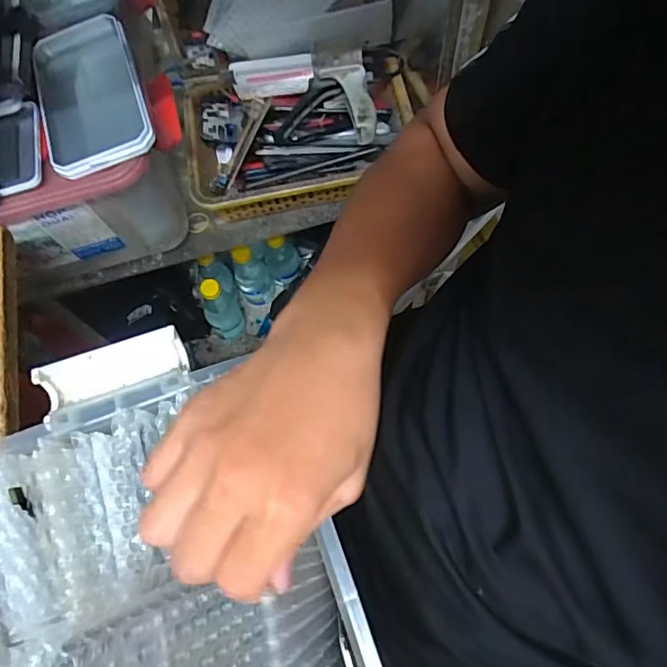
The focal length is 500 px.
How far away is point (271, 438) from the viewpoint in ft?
0.723

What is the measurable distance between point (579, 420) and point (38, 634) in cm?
29.4

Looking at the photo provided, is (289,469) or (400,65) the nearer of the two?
(289,469)

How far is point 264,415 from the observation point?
0.227 metres

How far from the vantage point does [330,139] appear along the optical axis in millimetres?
561

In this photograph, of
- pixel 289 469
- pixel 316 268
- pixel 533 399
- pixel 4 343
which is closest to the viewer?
pixel 289 469

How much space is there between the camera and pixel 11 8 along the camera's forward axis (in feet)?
1.579

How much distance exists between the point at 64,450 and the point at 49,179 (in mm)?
287

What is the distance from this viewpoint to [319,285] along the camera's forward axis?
279 millimetres

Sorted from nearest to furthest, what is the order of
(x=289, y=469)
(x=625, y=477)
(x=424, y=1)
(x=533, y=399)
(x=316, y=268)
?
(x=289, y=469) → (x=625, y=477) → (x=533, y=399) → (x=316, y=268) → (x=424, y=1)

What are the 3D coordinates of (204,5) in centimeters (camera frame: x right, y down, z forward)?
(-16.1, -40.9, 62.9)

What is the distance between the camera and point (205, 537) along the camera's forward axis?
0.715 ft

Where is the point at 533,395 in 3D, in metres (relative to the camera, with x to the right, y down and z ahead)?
(0.108, 0.033, 0.272)

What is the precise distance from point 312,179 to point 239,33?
6.73 inches

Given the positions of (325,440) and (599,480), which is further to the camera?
(599,480)

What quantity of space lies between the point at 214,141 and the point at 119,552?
47.0 cm

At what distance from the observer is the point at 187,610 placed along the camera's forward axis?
9.58 inches

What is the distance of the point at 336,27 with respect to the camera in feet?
1.756

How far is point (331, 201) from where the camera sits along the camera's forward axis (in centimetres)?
59.7

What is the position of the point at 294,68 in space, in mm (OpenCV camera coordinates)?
(-44, -297, 566)

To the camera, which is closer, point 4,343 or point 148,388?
point 148,388

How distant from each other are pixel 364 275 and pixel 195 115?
1.354 feet

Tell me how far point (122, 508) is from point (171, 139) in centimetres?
37.5
